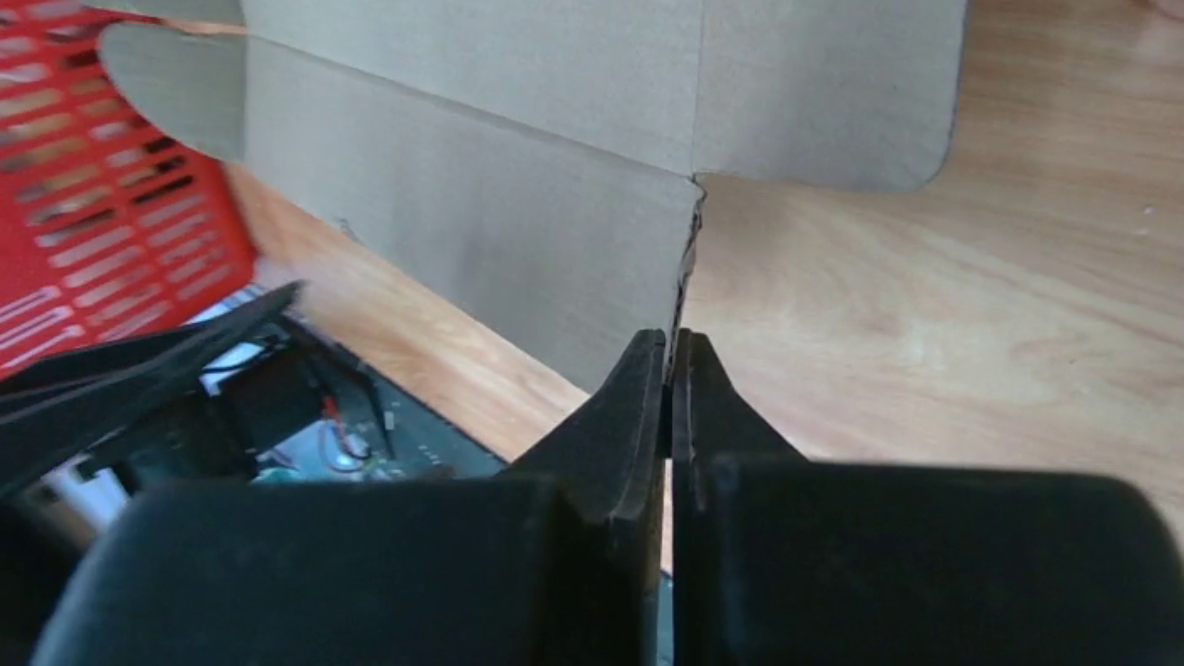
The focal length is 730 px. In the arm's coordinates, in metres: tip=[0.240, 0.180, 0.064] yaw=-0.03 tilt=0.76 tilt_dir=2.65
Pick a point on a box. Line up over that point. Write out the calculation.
Box: at (558, 32)
Spot straight below the gripper: (793, 234)
Error right in the picture ≈ -0.058 m
Error up in the picture ≈ 0.046 m
Picture right, in the arm's axes = (cos(yaw), sin(yaw)) = (cos(-0.03), sin(-0.03)) = (1.000, -0.030)
Picture up, in the arm's axes = (-sin(yaw), cos(yaw)) = (0.030, 1.000)
Move = error right × picture right + error up × picture up = -0.058 × (1.000, -0.030) + 0.046 × (0.030, 1.000) = (-0.057, 0.048) m
Goal = tip + move = (0.240, 0.180) + (-0.057, 0.048) = (0.183, 0.228) m
Length of the move = √((-0.057)² + 0.048²) = 0.075 m
Lined up before moving (within 0.02 m)? 0.075 ≥ 0.02, so no
